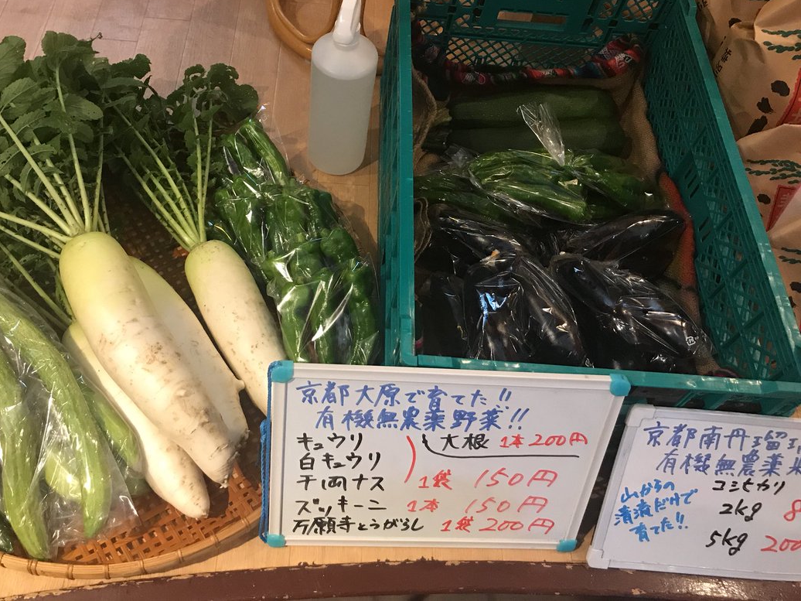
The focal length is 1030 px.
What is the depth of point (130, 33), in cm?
148.9
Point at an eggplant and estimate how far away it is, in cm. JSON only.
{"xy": [628, 319], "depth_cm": 93.2}
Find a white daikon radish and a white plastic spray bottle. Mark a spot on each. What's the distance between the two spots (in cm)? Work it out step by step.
White daikon radish: pixel (143, 350), depth ~ 92.7 cm
White plastic spray bottle: pixel (342, 90), depth ~ 113.2 cm
Gap in the image plane ~ 32.1 cm
Depth gap = 113.2 - 92.7 = 20.5 cm
Total distance = sqrt(gap in the image plane**2 + depth gap**2) = sqrt(32.1**2 + 20.5**2) = 38.1 cm
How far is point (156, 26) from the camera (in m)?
1.506
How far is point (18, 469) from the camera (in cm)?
91.0
